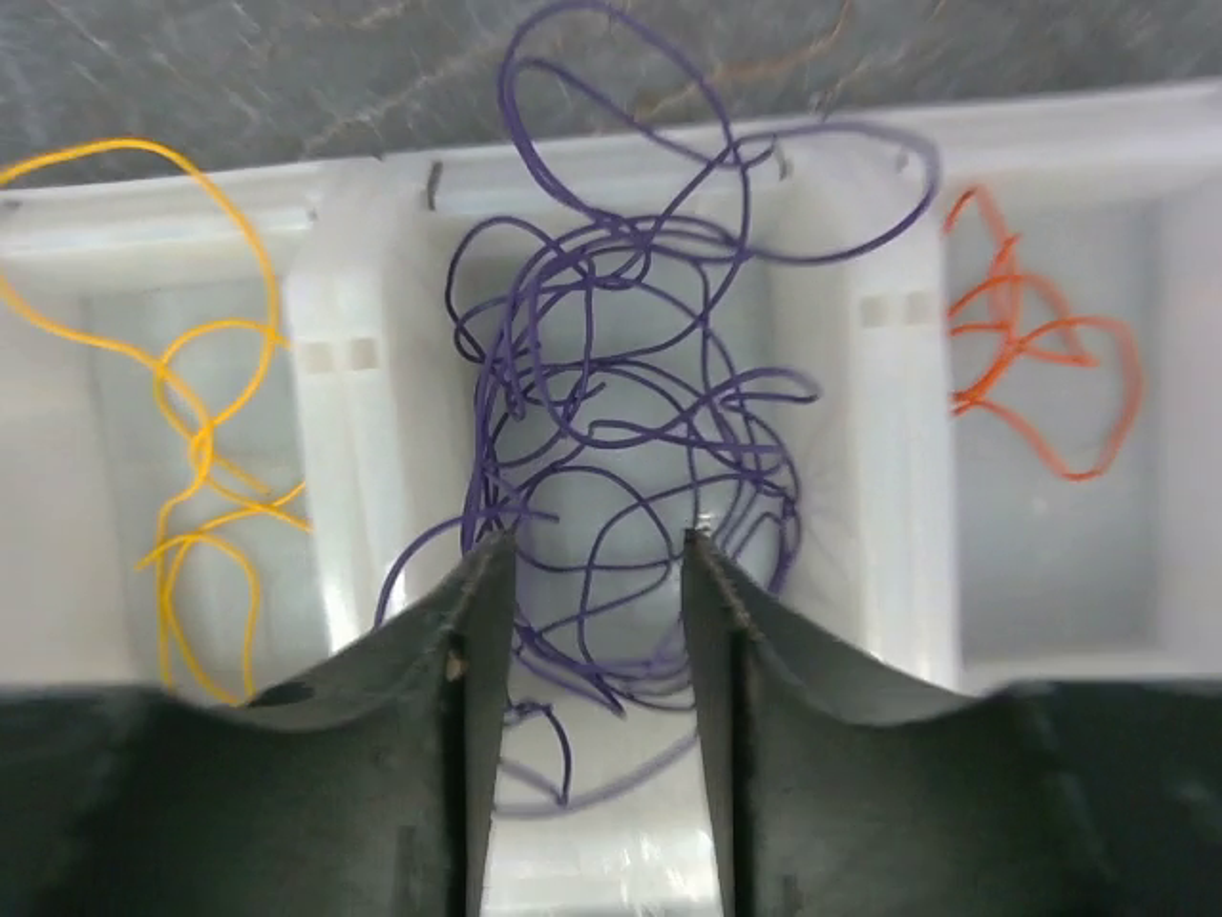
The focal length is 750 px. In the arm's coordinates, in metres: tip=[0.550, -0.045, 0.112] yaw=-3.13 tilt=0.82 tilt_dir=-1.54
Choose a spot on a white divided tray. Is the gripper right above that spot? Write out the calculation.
White divided tray: at (1072, 577)
Going straight down, the gripper lands at: (601, 498)
Error right in the picture ≈ 0.155 m
Error up in the picture ≈ -0.028 m
Picture right, in the arm's axes = (cos(yaw), sin(yaw)) = (cos(-3.13), sin(-3.13)) = (-1.000, -0.012)
Picture up, in the arm's axes = (-sin(yaw), cos(yaw)) = (0.012, -1.000)
Move = error right * picture right + error up * picture up = 0.155 * (-1.000, -0.012) + (-0.028) * (0.012, -1.000) = (-0.155, 0.026) m
New position = tip + move = (0.550, -0.045) + (-0.155, 0.026) = (0.395, -0.019) m
Length of the move = sqrt((-0.155)^2 + 0.026^2) = 0.157 m
Lined up (within 0.02 m)? 0.157 >= 0.02, so no
